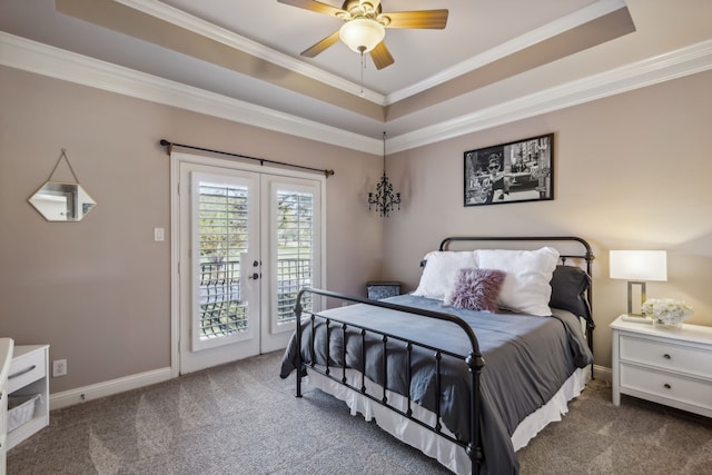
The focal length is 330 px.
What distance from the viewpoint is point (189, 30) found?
2525mm

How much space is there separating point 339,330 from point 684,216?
278cm

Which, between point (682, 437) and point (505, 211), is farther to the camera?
point (505, 211)

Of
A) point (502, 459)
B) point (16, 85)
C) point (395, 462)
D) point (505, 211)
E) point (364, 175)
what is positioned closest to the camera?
point (502, 459)

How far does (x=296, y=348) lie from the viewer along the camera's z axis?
8.79 ft

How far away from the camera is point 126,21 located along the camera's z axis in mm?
2277

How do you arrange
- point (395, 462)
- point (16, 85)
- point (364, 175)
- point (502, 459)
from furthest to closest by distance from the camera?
1. point (364, 175)
2. point (16, 85)
3. point (395, 462)
4. point (502, 459)

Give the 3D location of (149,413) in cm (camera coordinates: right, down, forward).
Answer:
(-152, 130, 242)

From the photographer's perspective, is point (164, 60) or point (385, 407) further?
point (164, 60)

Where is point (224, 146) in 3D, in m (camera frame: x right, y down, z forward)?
(-1.35, -0.93, 3.36)

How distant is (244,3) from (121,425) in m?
3.07

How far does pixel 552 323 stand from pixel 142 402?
10.5ft

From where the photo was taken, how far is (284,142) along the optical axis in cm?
382

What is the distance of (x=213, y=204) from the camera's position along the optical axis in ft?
10.7

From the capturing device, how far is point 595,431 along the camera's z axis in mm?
2145

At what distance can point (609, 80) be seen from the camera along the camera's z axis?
2.82 metres

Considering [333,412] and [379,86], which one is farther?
[379,86]

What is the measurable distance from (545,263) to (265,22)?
295cm

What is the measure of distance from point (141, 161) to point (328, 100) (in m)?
1.84

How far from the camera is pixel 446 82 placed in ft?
11.0

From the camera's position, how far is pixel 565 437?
6.79 ft

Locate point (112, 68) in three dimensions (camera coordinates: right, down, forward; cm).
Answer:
(-199, -138, 269)

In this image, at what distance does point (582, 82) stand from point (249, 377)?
13.2 feet
